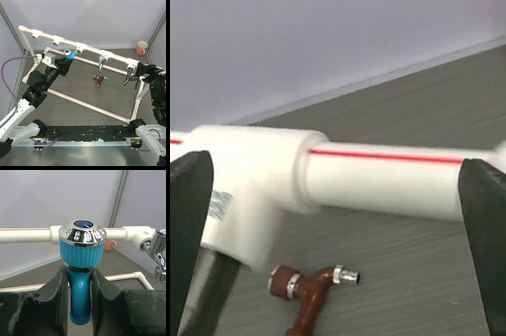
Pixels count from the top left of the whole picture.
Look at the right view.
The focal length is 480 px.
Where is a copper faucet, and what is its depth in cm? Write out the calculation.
Location: (309, 301)
Edges: (273, 272), (321, 310)
Size in the image = √((321 - 273)² + (310 - 272)²) = 61 px
Real size ≈ 7.2 cm
Depth = focal length × real size / size in the image = 480 × 7.2 / 61 = 56.7 cm
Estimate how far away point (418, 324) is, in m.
0.51
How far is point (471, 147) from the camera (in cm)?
64.2
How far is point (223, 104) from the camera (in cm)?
86.2
